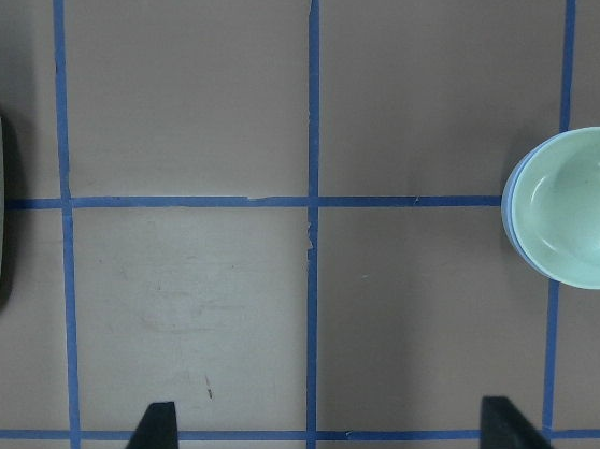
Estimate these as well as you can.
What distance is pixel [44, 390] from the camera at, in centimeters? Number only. 49.8
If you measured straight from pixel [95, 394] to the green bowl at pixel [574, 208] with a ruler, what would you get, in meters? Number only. 0.508
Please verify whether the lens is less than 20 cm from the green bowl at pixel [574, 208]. nope
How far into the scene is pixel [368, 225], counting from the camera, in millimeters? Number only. 491
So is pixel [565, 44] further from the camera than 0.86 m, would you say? nope
